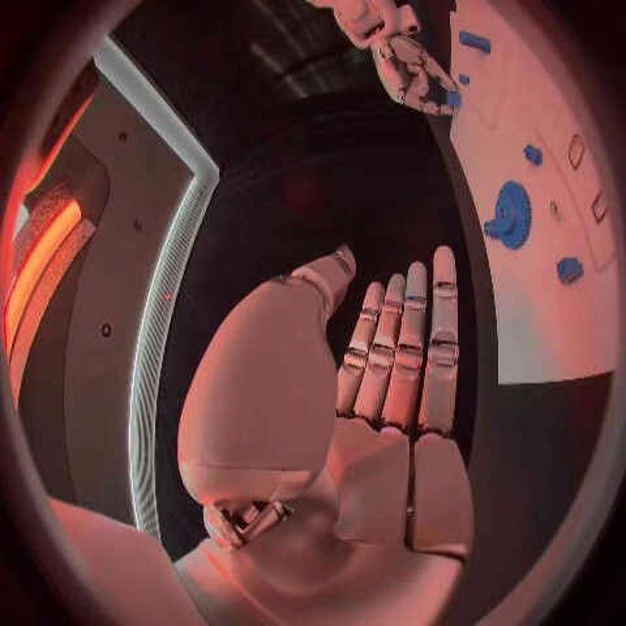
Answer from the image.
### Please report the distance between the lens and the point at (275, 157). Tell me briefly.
Roughly 932 mm.

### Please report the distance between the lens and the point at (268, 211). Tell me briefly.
Roughly 794 mm.

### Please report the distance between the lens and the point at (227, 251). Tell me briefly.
Roughly 836 mm.

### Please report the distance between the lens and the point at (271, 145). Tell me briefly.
Roughly 1007 mm.

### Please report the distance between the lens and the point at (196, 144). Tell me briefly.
Roughly 899 mm.

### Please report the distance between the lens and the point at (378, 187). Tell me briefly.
Roughly 598 mm.

